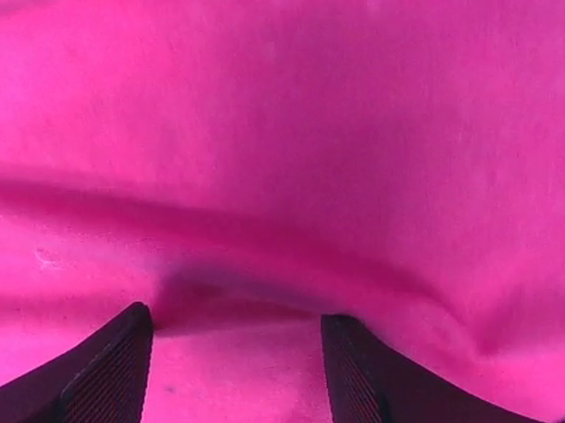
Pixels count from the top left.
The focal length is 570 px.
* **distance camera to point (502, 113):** 125 millimetres.
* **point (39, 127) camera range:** 137 millimetres.
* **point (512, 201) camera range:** 134 millimetres.
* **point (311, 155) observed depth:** 133 millimetres.
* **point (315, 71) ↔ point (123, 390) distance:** 79 millimetres.
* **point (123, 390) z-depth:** 116 millimetres.
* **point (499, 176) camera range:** 131 millimetres.
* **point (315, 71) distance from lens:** 124 millimetres.
